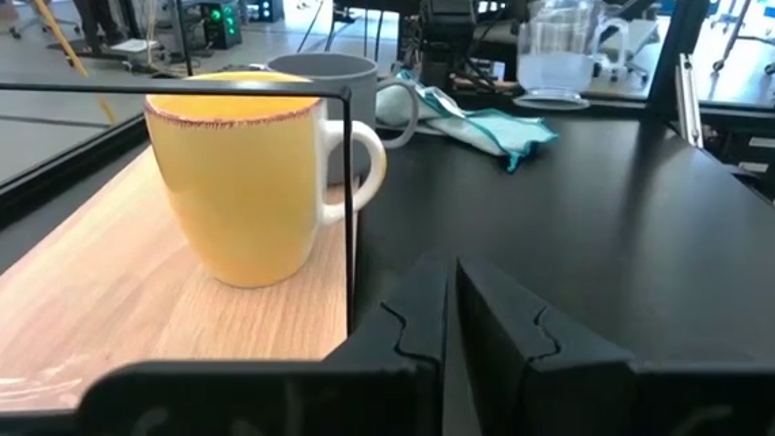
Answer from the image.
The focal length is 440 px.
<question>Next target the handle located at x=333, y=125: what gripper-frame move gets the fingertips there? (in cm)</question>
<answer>Left: 5.3 centimetres, up: 0.9 centimetres, forward: 14.5 centimetres</answer>
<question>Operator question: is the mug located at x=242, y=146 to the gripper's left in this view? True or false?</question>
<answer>True</answer>
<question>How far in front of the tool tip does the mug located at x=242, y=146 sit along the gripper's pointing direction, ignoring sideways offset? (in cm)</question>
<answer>About 9.3 centimetres</answer>
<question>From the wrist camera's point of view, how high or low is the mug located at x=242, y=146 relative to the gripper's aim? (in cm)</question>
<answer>Up: 1.0 centimetres</answer>
